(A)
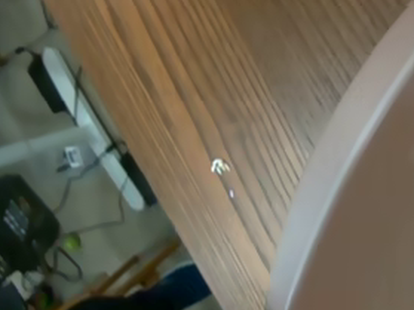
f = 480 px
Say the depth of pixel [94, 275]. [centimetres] 215 centimeters.
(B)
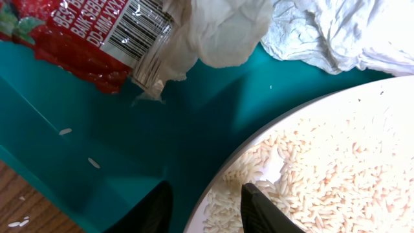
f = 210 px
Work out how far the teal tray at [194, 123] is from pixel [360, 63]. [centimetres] 7 centimeters.
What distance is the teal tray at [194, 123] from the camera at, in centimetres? 10 centimeters.
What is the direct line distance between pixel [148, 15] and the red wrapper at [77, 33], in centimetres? 2 centimeters.
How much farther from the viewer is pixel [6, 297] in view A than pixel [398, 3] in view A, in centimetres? 241 centimeters.
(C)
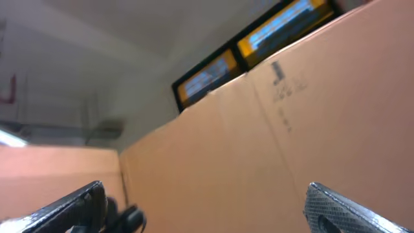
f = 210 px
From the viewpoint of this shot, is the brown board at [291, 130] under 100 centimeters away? Yep.
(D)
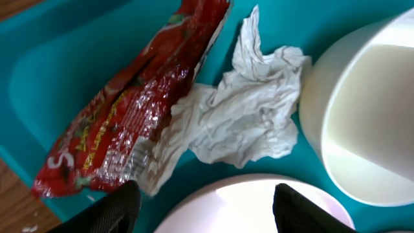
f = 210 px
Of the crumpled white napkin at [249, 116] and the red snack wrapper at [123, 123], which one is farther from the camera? The crumpled white napkin.
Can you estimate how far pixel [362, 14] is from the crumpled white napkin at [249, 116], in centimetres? 10 centimeters.
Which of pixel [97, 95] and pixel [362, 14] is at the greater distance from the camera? Pixel [362, 14].
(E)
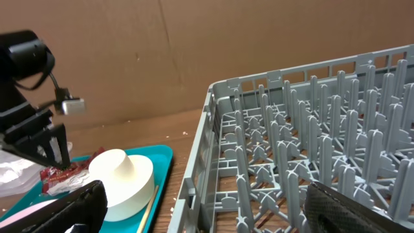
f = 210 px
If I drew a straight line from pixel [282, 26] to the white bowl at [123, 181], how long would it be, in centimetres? 49 centimeters.
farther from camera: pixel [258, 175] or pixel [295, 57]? Pixel [295, 57].
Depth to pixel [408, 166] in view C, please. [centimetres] 47 centimeters.
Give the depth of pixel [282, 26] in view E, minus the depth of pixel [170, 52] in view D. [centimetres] 41 centimeters.
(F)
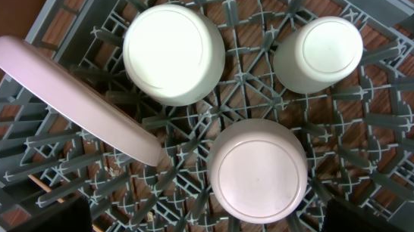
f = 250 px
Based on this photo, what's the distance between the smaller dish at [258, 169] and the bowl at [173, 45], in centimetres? 15 centimeters.
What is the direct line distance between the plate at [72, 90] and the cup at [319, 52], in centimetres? 20 centimeters.
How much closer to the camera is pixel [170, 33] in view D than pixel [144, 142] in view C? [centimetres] 91 centimeters.
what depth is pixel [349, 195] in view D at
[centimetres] 13 centimeters.
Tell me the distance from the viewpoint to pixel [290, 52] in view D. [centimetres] 14 centimeters.
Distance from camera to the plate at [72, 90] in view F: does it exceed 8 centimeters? Yep.
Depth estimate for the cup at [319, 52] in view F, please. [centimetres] 21 centimeters.
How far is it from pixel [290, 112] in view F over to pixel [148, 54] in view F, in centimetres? 19 centimeters.
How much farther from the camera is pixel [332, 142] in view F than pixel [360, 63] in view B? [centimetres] 24 centimeters.
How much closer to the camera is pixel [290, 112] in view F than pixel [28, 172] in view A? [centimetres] 188 centimeters.
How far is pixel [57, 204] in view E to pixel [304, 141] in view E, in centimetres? 39 centimeters.
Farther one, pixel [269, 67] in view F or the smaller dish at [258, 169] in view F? Pixel [269, 67] in view F.
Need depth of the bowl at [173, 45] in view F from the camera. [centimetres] 26 centimeters.
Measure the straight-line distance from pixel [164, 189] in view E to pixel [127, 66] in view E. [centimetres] 40 centimeters.
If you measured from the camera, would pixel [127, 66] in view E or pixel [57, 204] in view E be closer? Pixel [57, 204] in view E.
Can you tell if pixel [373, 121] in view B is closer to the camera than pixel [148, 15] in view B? Nope.
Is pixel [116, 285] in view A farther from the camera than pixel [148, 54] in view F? Yep.
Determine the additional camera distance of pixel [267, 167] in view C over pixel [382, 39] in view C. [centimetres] 14 centimeters.
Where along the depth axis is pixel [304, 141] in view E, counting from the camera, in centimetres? 38 centimeters.
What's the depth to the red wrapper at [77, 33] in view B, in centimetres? 6 centimeters.
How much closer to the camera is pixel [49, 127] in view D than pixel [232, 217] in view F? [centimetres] 18 centimeters.
